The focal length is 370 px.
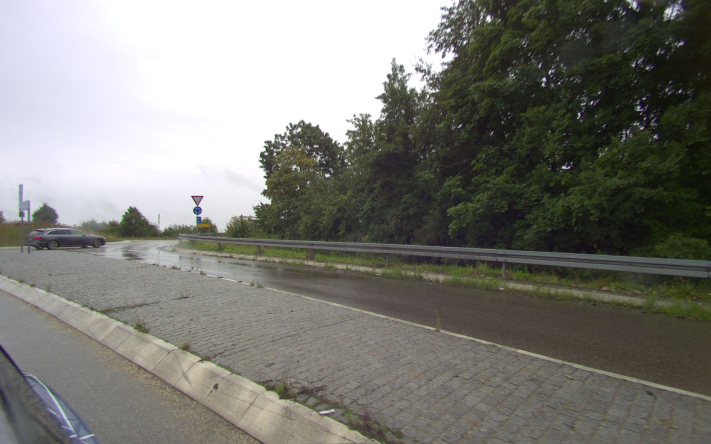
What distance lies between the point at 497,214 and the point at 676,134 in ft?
17.8

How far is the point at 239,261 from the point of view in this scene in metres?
16.7

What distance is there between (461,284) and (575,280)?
3.63m

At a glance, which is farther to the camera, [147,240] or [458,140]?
[147,240]

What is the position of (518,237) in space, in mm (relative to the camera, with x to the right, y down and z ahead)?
(5408, 531, 11863)

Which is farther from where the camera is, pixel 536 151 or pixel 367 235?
pixel 367 235

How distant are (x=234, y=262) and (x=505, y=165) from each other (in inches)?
460

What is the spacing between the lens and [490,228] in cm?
1256

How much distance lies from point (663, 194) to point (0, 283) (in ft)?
52.5

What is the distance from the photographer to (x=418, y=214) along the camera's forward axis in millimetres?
16801

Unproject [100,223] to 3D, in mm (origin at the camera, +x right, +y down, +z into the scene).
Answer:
(-42079, 431, 62455)

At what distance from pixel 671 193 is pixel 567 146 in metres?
2.99

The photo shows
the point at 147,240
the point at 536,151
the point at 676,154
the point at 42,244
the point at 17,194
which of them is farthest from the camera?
the point at 147,240

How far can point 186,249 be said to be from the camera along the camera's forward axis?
2344cm

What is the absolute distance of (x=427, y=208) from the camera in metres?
16.7

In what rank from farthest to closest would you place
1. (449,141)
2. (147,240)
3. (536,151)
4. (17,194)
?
1. (147,240)
2. (17,194)
3. (449,141)
4. (536,151)

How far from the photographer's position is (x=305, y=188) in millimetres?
28326

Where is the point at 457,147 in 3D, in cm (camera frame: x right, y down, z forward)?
(475, -315, 1624)

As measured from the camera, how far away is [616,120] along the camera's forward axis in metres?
10.4

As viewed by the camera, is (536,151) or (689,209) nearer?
(689,209)

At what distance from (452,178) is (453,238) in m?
3.09

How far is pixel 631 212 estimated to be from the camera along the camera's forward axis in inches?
363

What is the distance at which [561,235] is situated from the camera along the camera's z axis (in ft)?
35.3
